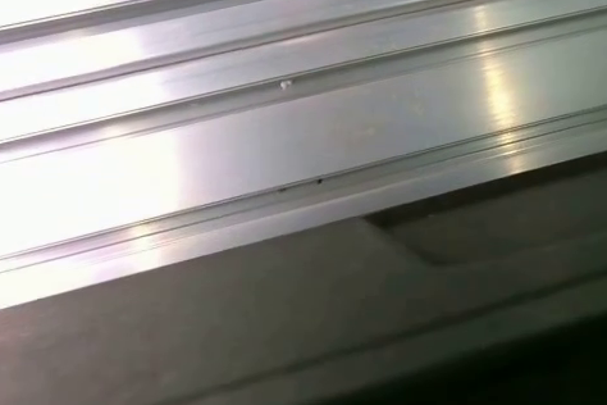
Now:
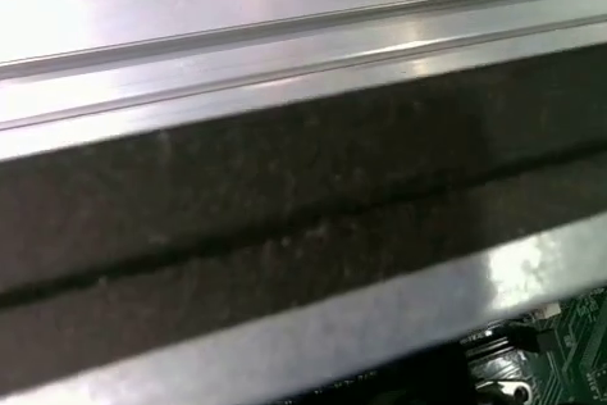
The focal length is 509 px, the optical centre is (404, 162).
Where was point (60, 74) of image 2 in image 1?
[53, 41]
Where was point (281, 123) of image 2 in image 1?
moved
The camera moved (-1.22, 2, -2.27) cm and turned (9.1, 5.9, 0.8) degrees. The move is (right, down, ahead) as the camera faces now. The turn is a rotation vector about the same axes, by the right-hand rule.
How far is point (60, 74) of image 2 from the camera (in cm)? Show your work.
Same point in image 1: (53, 41)
Lens distortion: small
Corrected for the turn = (53, 41) rotated by (-9.1, -5.9, -0.8) degrees = (-21, 123)
Disparity in x = -21 − 60 = -81 px
Pixels from centre = -21 − 404 = -425 px
Depth = (focal length × move right − pixels from centre × move ahead) / disparity = (509 × (-1.22) − (-425) × (-2.27)) / (-81) = (-620.98 − 964.75) / (-81) = -1585.73 / (-81) = 19.6 cm
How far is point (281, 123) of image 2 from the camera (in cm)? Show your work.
Same point in image 1: it moved, so can't triangulate
Depth ≈ 3.4 cm
